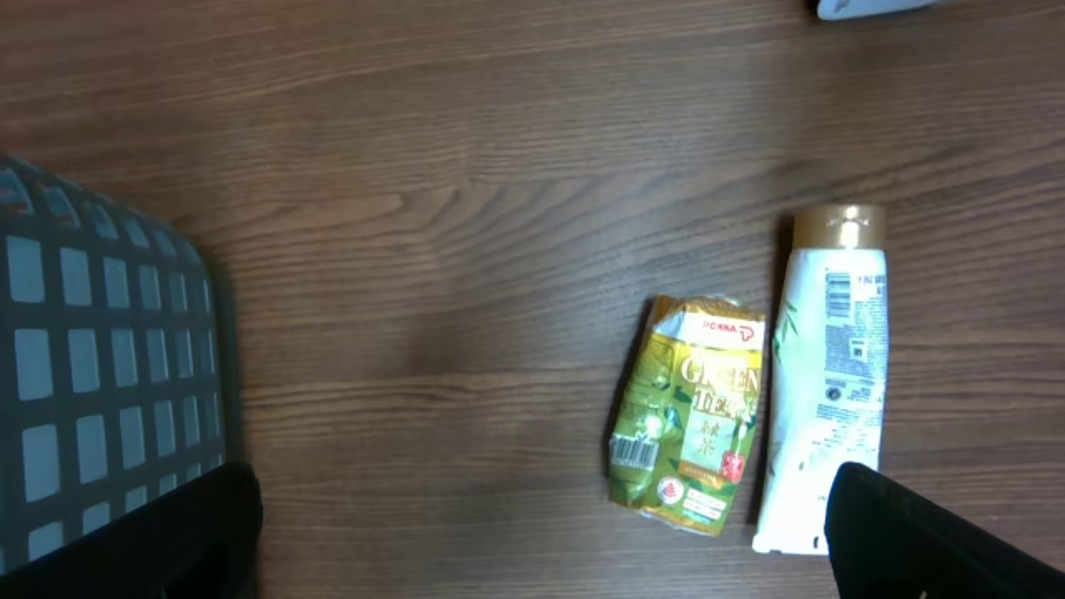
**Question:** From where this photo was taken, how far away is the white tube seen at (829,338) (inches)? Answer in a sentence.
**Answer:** In camera coordinates, the white tube seen at (829,338) has a depth of 12.0 in.

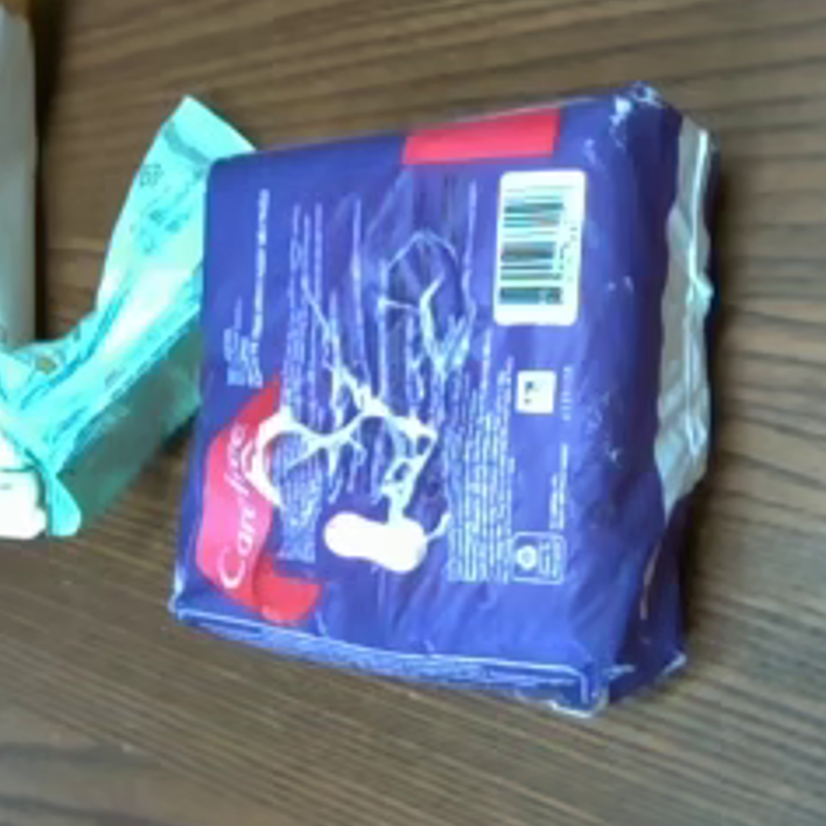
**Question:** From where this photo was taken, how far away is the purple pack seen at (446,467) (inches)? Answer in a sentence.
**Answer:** In camera coordinates, the purple pack seen at (446,467) has a depth of 9.6 in.

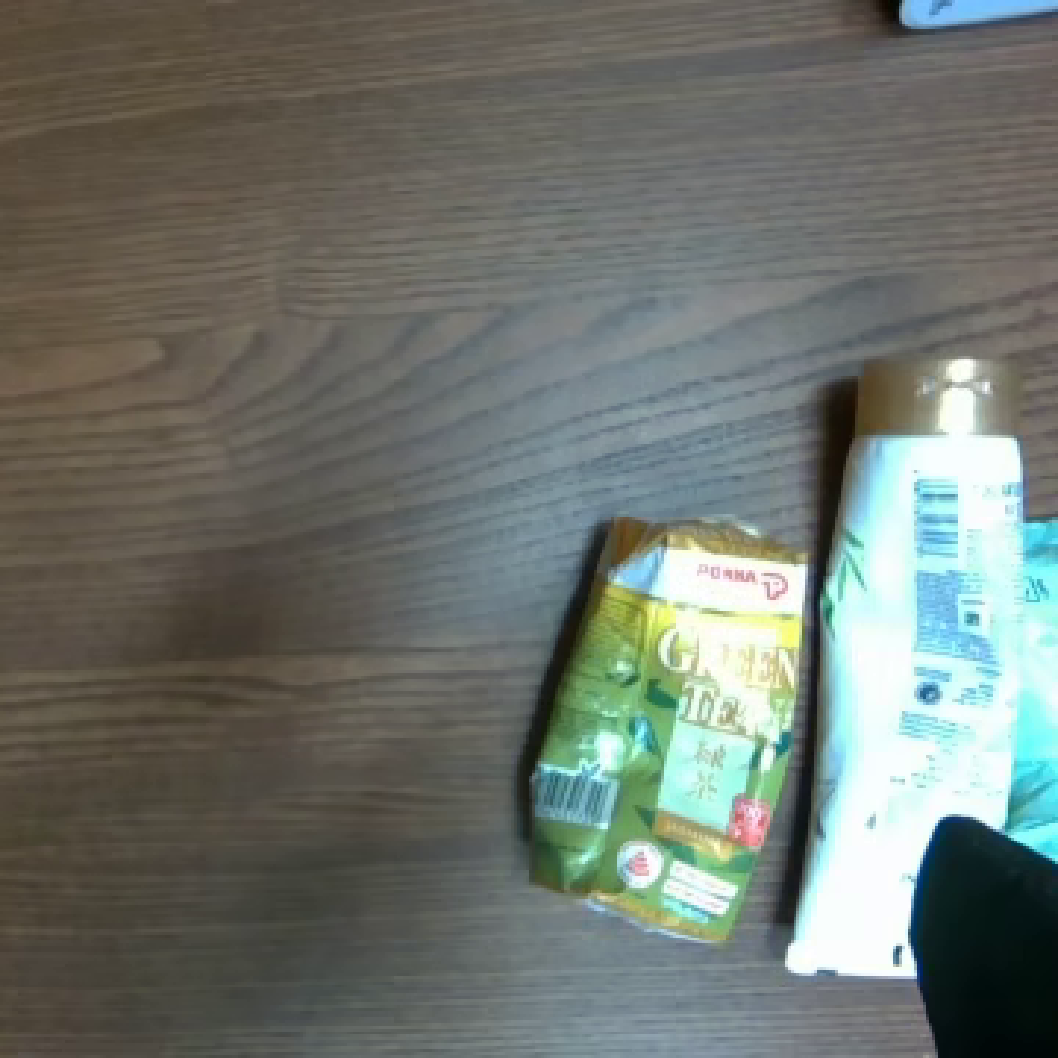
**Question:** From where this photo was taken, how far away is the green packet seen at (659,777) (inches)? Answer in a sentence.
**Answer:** In camera coordinates, the green packet seen at (659,777) has a depth of 12.2 in.

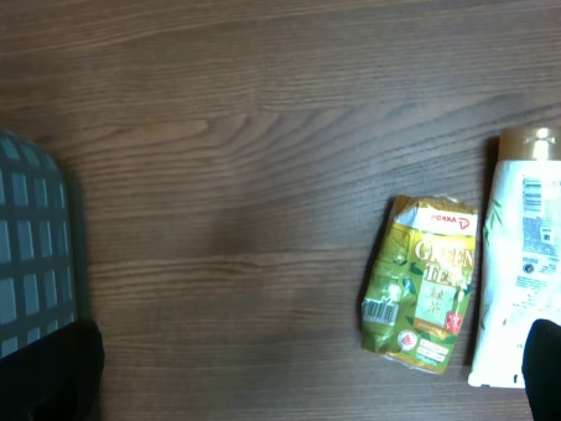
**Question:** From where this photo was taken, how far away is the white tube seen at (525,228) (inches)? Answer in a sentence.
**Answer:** In camera coordinates, the white tube seen at (525,228) has a depth of 12.0 in.

